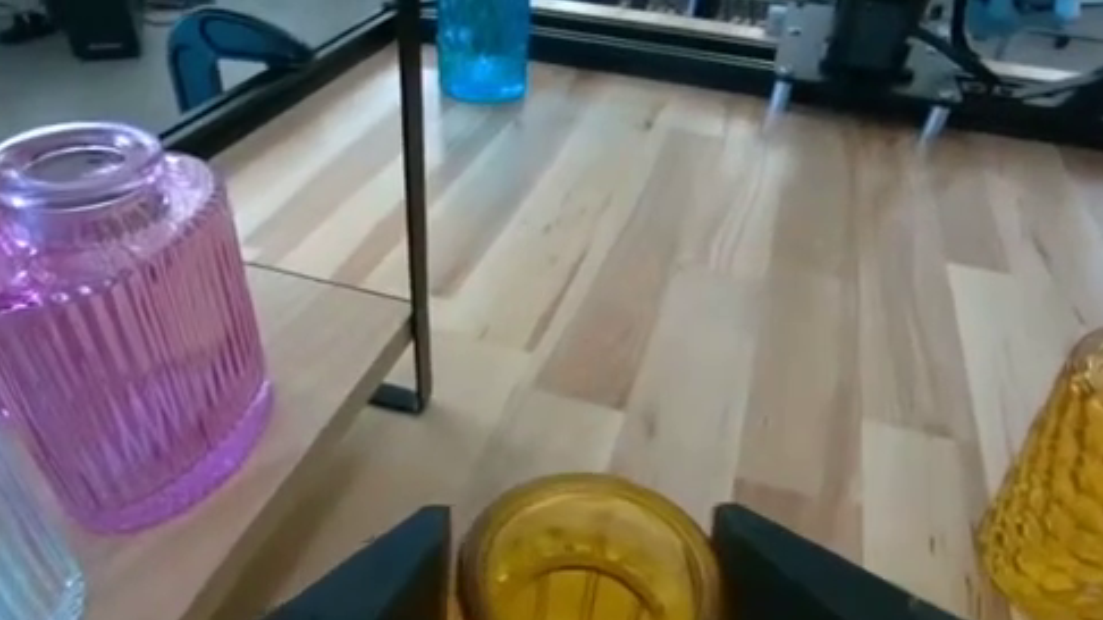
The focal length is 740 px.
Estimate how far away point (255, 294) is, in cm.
25.3
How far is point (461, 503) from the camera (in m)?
0.248
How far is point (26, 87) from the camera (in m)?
2.668
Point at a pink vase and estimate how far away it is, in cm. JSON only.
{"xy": [98, 278], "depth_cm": 14.4}
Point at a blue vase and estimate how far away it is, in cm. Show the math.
Pixel: (466, 66)
Endpoints: (439, 49), (527, 49)
Span in the image = 527 - 439 = 88 px
Physical span: about 6.1 cm
Distance = focal length * physical span / span in the image = 740 * 6.1 / 88 = 51.3 cm
